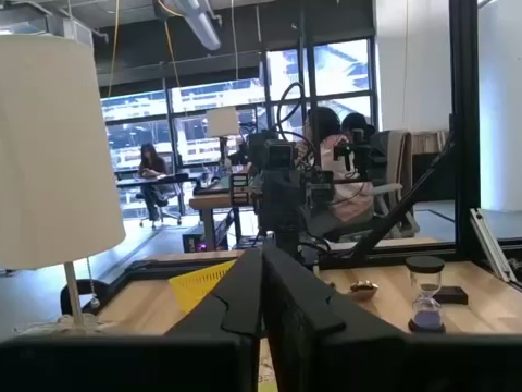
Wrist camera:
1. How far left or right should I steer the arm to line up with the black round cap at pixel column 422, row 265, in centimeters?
I'd say 23.9 cm right.
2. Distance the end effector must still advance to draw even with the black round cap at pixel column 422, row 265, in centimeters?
Still 30.4 cm.
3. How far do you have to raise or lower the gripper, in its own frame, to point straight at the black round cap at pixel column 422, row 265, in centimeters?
Move the gripper 18.1 cm down.
